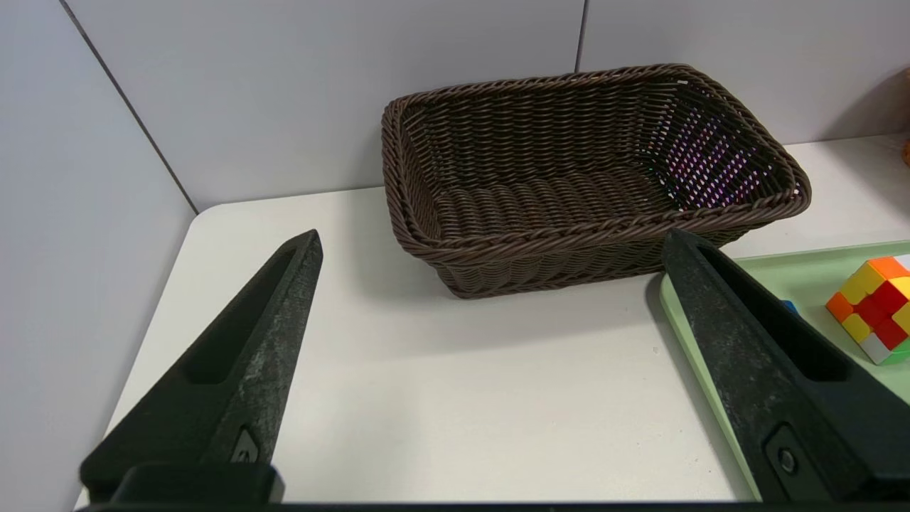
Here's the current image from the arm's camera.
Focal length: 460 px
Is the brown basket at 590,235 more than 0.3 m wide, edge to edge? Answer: nope
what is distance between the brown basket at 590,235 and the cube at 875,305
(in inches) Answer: about 8.5 in
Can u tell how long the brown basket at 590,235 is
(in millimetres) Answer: about 297 mm
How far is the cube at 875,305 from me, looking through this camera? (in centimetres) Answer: about 31.9 cm
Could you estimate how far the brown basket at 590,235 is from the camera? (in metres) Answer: about 0.296 m
